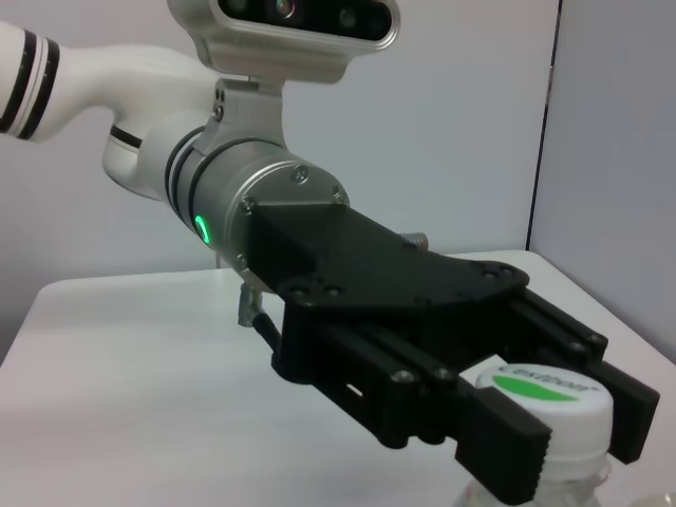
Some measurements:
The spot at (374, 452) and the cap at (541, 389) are thirty-five centimetres apart.
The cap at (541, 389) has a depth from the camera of fourteen centimetres.
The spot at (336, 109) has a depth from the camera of seventy-two centimetres.
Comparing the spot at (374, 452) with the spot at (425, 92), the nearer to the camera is the spot at (374, 452).
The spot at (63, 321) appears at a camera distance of sixty-four centimetres.
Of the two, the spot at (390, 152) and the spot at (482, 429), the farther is the spot at (390, 152).
